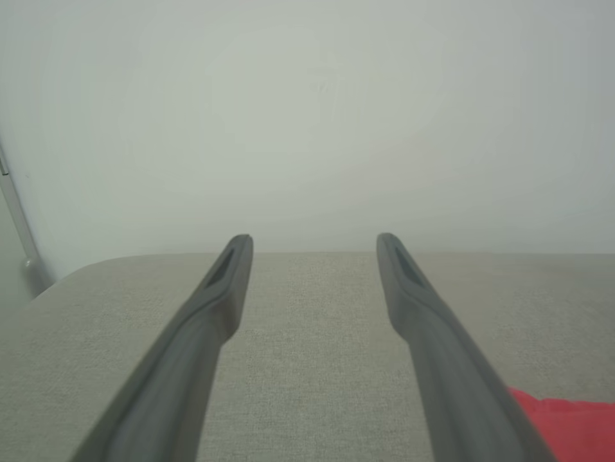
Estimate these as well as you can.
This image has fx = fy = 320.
Looking at this photo, what's the depth of point 585,34? Answer: 53.2 cm
What depth does the camera see point 564,231 at? Answer: 70.3 cm
Camera distance of point 549,172? Answer: 64.6 cm
the depth at point 523,335? Answer: 32.1 cm
